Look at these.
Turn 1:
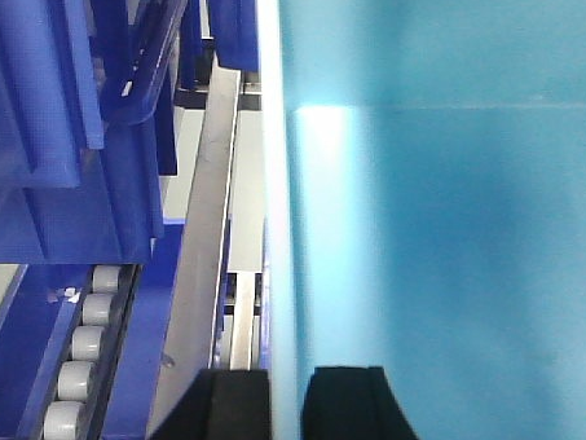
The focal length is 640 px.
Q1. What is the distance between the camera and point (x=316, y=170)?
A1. 24.0 cm

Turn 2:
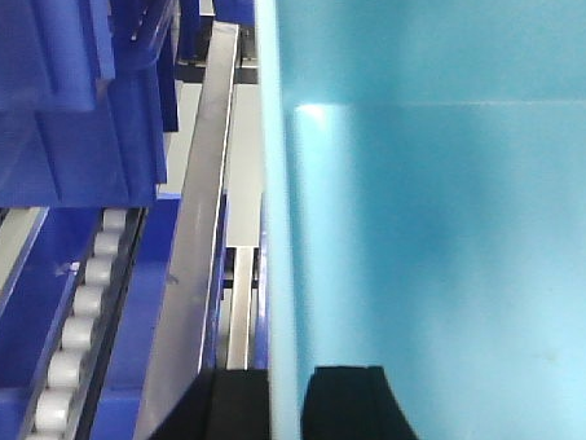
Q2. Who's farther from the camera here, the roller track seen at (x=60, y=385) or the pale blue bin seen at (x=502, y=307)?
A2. The roller track

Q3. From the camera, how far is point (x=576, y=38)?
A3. 22.7 cm

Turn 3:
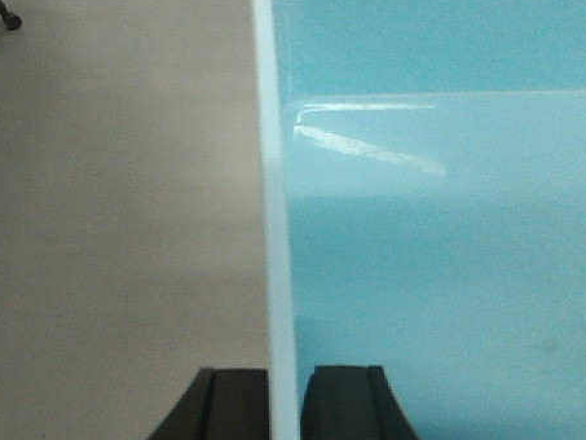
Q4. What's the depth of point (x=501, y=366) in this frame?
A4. 21.0 cm

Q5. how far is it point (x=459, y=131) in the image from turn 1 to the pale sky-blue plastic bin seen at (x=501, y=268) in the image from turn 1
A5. 5.5 cm

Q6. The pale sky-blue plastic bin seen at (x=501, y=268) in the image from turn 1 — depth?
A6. 21.3 cm

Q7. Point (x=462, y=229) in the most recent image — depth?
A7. 25.0 cm

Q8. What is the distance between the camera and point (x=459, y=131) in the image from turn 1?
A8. 23.8 cm

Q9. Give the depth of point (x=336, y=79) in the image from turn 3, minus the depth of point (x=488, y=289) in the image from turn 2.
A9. 9.2 cm

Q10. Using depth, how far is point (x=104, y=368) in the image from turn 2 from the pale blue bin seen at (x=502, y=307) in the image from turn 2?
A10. 38.2 cm

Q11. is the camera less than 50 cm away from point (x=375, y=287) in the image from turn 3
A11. Yes

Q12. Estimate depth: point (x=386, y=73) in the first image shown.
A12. 23.2 cm

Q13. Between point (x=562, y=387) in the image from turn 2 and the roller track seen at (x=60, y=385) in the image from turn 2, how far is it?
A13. 37.3 cm

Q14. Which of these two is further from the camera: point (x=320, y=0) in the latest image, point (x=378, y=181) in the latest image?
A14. Point (x=378, y=181) in the latest image

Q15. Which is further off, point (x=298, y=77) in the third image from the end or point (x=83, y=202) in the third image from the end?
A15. Point (x=83, y=202) in the third image from the end

